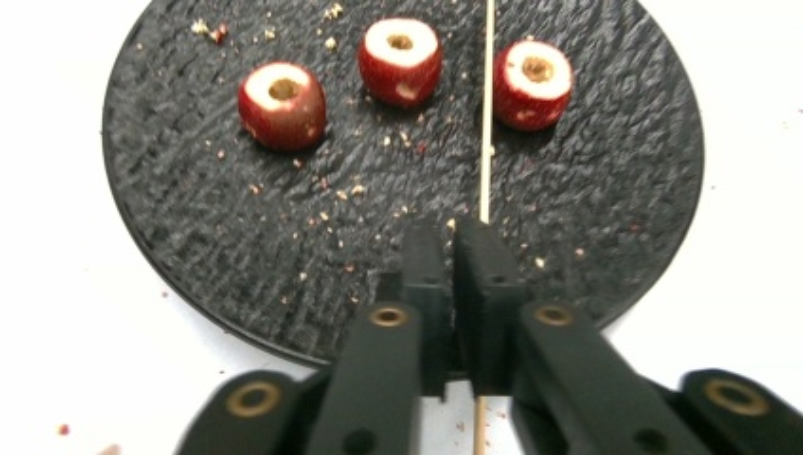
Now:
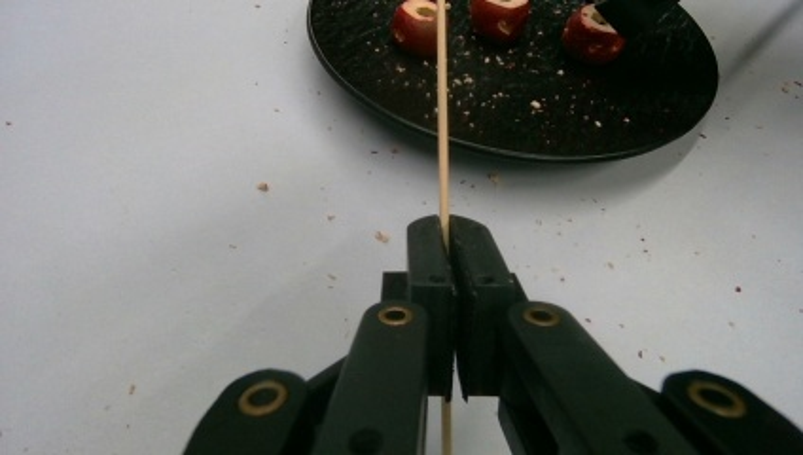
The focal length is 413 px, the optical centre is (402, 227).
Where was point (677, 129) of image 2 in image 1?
[647, 271]
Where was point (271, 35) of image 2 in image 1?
[79, 120]
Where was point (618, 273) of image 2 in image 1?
out of view
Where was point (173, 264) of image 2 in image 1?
out of view
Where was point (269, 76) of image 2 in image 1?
[76, 204]
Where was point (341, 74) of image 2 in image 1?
[152, 240]
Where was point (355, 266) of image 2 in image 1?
out of view
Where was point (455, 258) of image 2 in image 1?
on the gripper
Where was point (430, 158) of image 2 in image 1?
hidden
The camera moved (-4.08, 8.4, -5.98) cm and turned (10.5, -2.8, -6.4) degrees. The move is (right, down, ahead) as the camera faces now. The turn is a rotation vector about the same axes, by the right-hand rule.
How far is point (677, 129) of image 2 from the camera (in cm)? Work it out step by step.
Same point in image 1: (647, 271)
Lens distortion: small
Without the rotation = (647, 271) rotated by (-10.5, 2.8, 6.4) degrees = (676, 383)
Shift in y = 383 - 129 = 254 px
Pixels from centre = 383 - 227 = 156 px
Depth = (focal length × move down - pixels from centre × move ahead) / shift = (413 × 8.4 - 156 × (-5.98)) / 254 = (3469.2 - (-932.88)) / 254 = 4402.08 / 254 = 17.3 cm
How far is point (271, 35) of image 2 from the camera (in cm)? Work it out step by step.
Same point in image 1: (79, 120)
Lens distortion: small
Without the rotation = (79, 120) rotated by (-10.5, 2.8, 6.4) degrees = (130, 169)
Shift in x = 130 - 271 = -141 px
Pixels from centre = 130 - 402 = -272 px
Depth = (focal length × move right - pixels from centre × move ahead) / shift = (413 × (-4.08) - (-272) × (-5.98)) / (-141) = (-1685.04 - 1626.56) / (-141) = -3311.6 / (-141) = 23.5 cm
